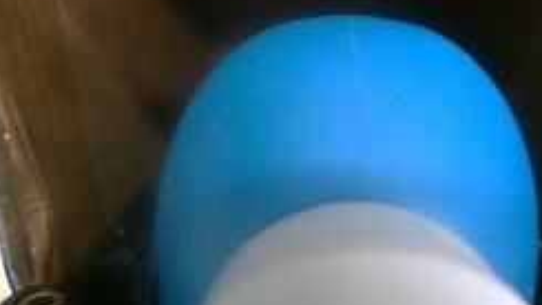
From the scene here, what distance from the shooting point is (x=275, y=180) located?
74 mm

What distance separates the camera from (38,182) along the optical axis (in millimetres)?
73

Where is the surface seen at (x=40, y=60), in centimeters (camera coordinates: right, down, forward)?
(-3.7, -1.5, 7.9)

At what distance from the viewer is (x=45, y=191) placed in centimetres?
7.5

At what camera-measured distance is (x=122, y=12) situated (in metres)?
0.117

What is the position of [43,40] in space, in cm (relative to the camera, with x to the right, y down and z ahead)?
(-3.7, -1.8, 8.0)

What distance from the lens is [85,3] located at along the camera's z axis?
97 millimetres

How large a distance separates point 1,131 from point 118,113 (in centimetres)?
4.0

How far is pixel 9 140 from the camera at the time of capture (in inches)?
2.69

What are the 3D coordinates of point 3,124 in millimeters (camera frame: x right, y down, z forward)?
(-37, -4, 67)

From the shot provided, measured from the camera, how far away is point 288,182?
0.242 ft

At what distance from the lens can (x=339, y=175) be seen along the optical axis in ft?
0.240

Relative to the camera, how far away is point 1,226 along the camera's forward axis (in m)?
0.069

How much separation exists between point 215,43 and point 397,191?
16.3cm

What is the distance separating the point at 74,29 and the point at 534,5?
9.4 centimetres
